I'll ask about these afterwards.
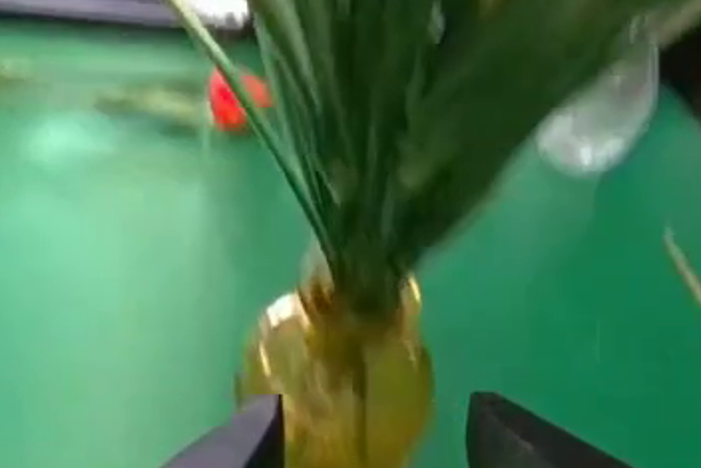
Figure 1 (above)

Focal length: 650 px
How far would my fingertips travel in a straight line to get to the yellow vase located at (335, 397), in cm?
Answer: approx. 7.8 centimeters
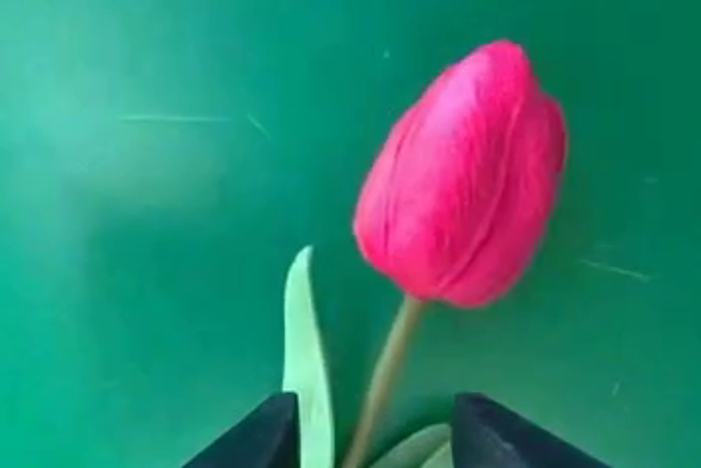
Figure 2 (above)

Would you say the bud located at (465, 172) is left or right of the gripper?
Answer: right
